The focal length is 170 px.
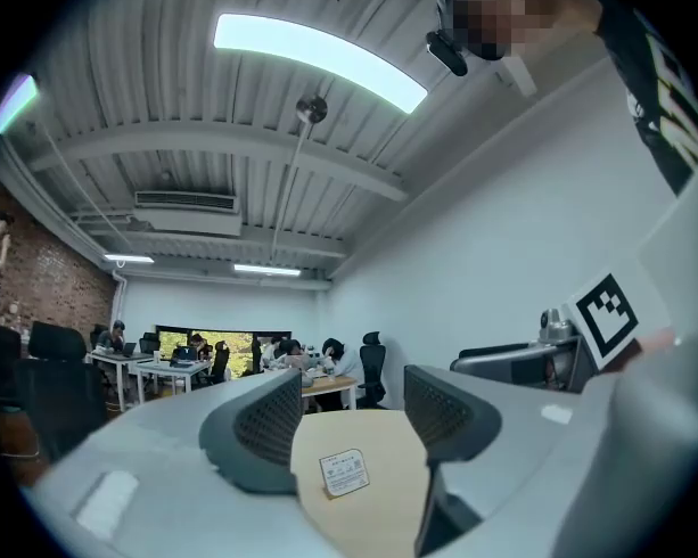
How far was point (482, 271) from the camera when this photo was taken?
46.92 inches

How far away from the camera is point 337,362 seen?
1766mm

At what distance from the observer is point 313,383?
1.391 m

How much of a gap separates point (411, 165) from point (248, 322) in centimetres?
424.6

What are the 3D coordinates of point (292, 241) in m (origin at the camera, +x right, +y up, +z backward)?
(-0.936, 0.612, -2.725)

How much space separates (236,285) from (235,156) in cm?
300.9

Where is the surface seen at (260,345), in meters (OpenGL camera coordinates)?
(-2.082, -1.561, -3.623)

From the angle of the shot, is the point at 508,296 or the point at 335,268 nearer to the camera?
the point at 508,296

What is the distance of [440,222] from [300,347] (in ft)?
7.701

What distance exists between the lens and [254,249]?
318.3 centimetres

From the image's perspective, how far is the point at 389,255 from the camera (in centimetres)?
224.7

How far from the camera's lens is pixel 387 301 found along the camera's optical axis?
87.00 inches

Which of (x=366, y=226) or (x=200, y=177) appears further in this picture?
(x=366, y=226)

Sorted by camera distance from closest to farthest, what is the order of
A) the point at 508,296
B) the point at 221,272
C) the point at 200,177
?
1. the point at 508,296
2. the point at 200,177
3. the point at 221,272

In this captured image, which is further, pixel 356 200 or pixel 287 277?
pixel 287 277

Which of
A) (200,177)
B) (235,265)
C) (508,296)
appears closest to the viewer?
(508,296)

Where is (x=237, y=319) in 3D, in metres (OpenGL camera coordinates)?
(-2.547, -0.919, -3.475)

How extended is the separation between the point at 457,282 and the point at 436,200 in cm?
89.4

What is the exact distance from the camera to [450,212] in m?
1.473

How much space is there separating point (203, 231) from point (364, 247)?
2387 millimetres

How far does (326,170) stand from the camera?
142.4cm

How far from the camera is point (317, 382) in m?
1.425

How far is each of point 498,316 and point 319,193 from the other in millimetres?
2289
